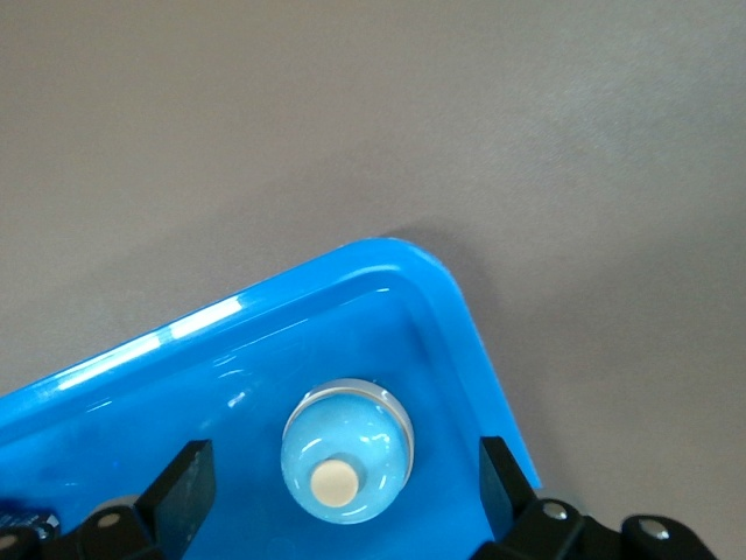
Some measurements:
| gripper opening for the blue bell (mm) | 60 |
